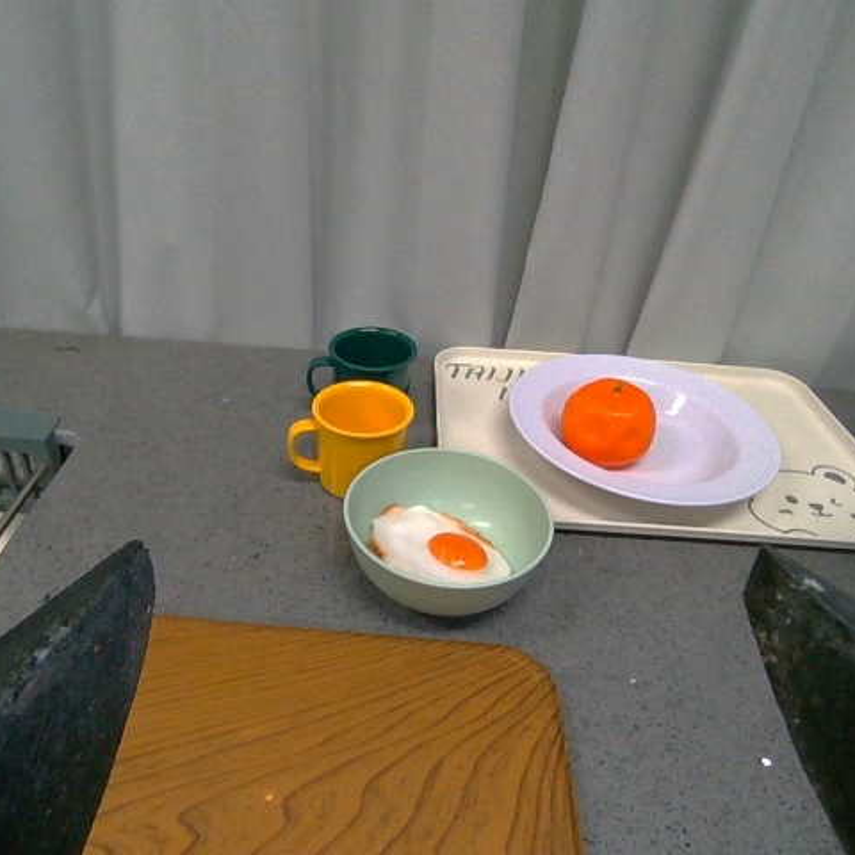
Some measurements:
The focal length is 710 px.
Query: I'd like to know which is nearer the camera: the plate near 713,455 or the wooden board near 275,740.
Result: wooden board
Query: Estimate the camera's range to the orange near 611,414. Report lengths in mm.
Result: 563
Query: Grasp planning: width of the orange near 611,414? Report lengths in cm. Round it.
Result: 7
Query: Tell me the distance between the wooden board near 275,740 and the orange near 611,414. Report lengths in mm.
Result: 357
